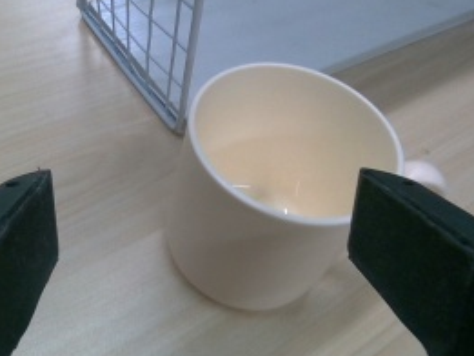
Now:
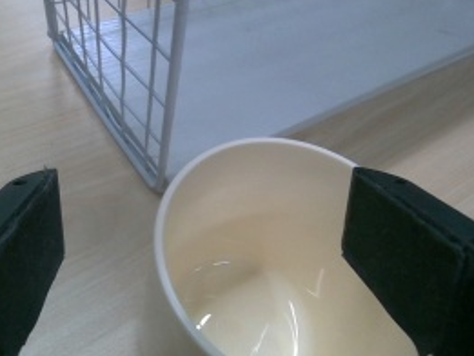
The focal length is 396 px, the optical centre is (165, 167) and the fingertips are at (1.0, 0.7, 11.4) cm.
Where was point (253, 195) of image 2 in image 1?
[264, 117]
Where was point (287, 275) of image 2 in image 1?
[293, 192]
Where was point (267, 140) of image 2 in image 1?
[277, 65]
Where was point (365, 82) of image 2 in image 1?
[360, 45]
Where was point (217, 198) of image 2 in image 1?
[232, 117]
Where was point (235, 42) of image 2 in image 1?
[243, 11]
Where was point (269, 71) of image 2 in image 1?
[275, 35]
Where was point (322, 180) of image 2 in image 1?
[328, 105]
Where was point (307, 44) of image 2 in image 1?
[308, 13]
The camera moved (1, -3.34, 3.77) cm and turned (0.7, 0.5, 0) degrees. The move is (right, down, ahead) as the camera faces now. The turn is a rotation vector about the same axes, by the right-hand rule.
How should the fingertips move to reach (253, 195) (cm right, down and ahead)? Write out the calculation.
Same point in image 1: (264, 117)
Lens distortion: small
With the camera's turn undone = (264, 117) rotated by (-0.7, -0.5, 0) degrees = (260, 122)
Parallax in y = 122 - 195 = -73 px
Pixels from centre = 122 - 167 = -45 px
Depth = (focal length * move down - pixels from centre * move ahead) / parallax = (396 * (-3.34) - (-45) * 3.77) / (-73) = (-1322.64 - (-169.65)) / (-73) = -1152.99 / (-73) = 15.8 cm
Right of the camera = (x - centre x) * depth / focal length = (253 - 165) * 15.8 / 396 = 3.5 cm
Down from the camera = (y - centre y) * depth / focal length = (195 - 167) * 15.8 / 396 = 1.1 cm
From the fingertips = (right, down, depth) - fingertips = (3.5, 1.1, 15.8) - (1.0, 0.7, 11.4) = (2.5, 0.4, 4.4) cm
Between the fingers? no
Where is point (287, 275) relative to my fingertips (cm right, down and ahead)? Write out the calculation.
Same point in image 1: (293, 192)
Lens distortion: small
With the camera's turn undone = (293, 192) rotated by (-0.7, -0.5, 0) degrees = (289, 197)
Parallax in y = 197 - 275 = -78 px
Pixels from centre = 197 - 167 = 30 px
Depth = (focal length * move down - pixels from centre * move ahead) / parallax = (396 * (-3.34) - 30 * 3.77) / (-78) = (-1322.64 - 113.1) / (-78) = -1435.74 / (-78) = 18.4 cm
Right of the camera = (x - centre x) * depth / focal length = (287 - 165) * 18.4 / 396 = 5.7 cm
Down from the camera = (y - centre y) * depth / focal length = (275 - 167) * 18.4 / 396 = 5.0 cm
From the fingertips = (right, down, depth) - fingertips = (5.7, 5.0, 18.4) - (1.0, 0.7, 11.4) = (4.7, 4.3, 7.0) cm
Between the fingers? no
